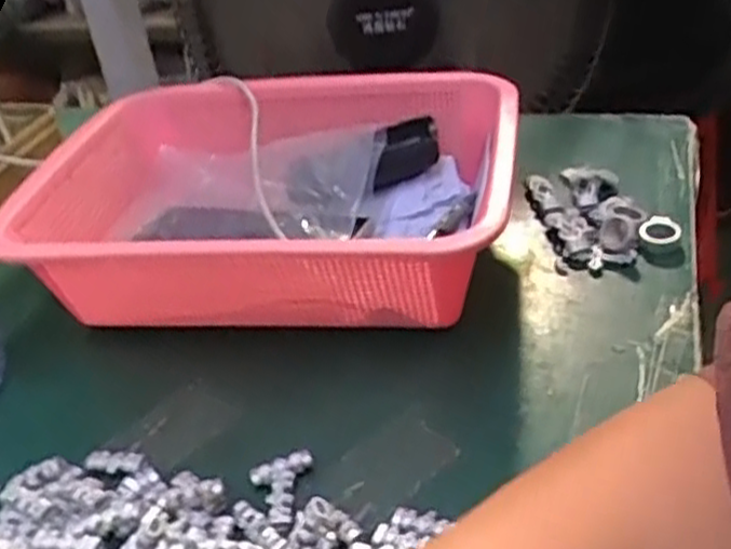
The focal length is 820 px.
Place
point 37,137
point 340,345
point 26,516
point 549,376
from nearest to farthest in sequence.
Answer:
point 26,516
point 549,376
point 340,345
point 37,137

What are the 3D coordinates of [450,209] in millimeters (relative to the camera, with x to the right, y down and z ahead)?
(56, -43, 529)

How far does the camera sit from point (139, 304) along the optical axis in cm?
48.3

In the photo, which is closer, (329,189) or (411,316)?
(411,316)

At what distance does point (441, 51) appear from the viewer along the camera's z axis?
88.5 cm

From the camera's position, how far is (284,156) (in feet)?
1.763

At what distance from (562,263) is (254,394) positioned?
20.4 centimetres

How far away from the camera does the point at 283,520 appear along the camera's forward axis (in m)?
0.371

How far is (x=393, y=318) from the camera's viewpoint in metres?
0.459

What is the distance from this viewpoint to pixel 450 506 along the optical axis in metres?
0.372

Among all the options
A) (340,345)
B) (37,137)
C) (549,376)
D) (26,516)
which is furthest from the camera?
(37,137)

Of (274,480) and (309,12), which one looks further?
(309,12)

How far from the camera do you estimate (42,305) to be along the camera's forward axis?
21.15 inches

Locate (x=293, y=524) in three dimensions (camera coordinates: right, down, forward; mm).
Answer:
(-32, 111, 364)

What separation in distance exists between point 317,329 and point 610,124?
0.309m

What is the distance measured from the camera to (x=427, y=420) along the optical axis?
0.419 m

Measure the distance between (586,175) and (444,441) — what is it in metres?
0.231

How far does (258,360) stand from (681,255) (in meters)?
0.263

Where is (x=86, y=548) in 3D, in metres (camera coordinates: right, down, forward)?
(-0.123, 0.121, 0.367)

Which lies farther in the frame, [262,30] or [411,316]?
[262,30]

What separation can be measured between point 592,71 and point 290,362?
44.2 cm

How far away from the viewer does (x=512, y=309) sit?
47.9 cm

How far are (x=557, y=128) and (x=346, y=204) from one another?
0.828 ft
